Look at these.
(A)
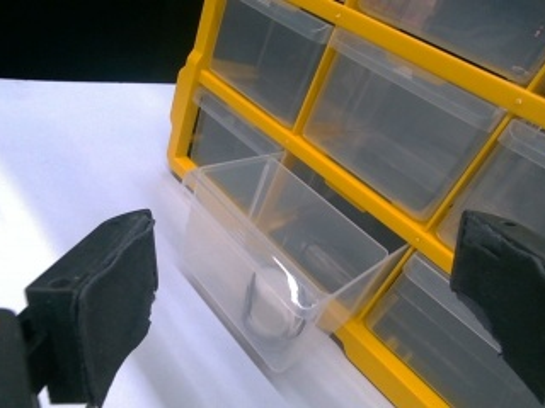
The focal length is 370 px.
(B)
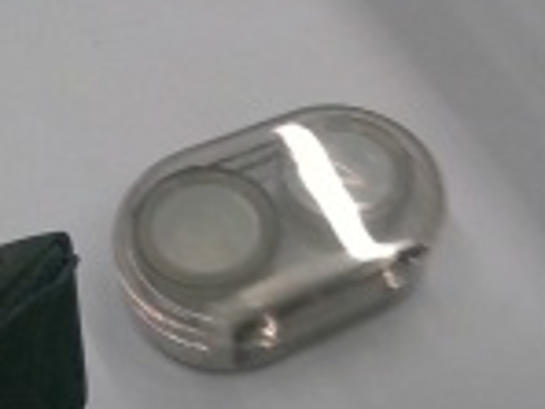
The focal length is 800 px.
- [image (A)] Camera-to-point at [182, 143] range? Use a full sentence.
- Seen from the camera, the point at [182, 143] lies at a depth of 0.384 m.
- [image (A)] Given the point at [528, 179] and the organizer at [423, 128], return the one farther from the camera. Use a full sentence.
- From the camera's viewpoint, the farther of the point at [528, 179] and the organizer at [423, 128] is the organizer at [423, 128].
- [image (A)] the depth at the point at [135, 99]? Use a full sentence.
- The distance between the lens and the point at [135, 99] is 0.518 m.
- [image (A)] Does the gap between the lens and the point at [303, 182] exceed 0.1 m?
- Yes.
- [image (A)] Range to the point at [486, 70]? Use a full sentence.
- The camera sees the point at [486, 70] at a depth of 0.201 m.
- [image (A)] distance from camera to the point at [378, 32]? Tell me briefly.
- The point at [378, 32] is at a depth of 0.228 m.
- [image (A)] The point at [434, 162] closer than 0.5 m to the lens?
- Yes.
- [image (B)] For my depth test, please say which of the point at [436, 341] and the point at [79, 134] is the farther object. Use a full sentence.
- Seen from the camera, of the point at [436, 341] and the point at [79, 134] the further one is the point at [79, 134].
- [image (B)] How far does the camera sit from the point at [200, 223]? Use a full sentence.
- Measured from the camera, the point at [200, 223] is 0.148 m away.
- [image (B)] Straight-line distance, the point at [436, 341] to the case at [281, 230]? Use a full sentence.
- A straight line from the point at [436, 341] to the case at [281, 230] would be 0.037 m long.
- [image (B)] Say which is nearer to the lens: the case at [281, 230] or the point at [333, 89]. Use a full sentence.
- Looking at the case at [281, 230] and the point at [333, 89], the camera sits closer to the case at [281, 230].
